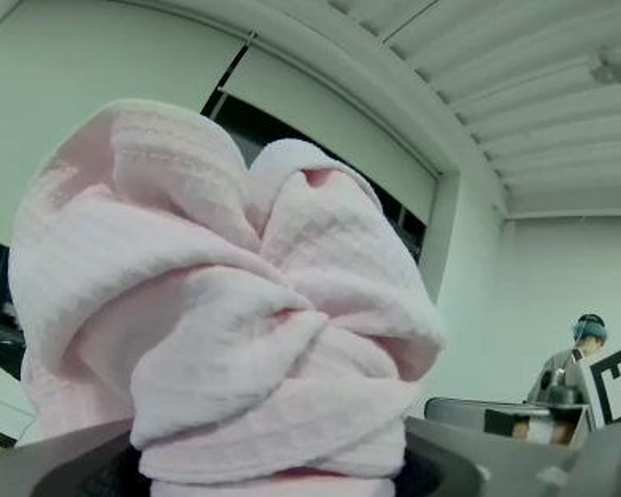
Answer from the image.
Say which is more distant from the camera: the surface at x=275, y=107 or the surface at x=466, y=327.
the surface at x=466, y=327

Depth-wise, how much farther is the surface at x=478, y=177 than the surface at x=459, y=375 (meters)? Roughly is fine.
0.3 m

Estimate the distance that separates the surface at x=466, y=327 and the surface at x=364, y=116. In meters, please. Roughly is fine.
1.8 m

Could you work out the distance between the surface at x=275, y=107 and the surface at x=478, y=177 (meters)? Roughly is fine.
1.9 m

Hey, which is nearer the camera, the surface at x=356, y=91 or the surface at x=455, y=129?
the surface at x=356, y=91

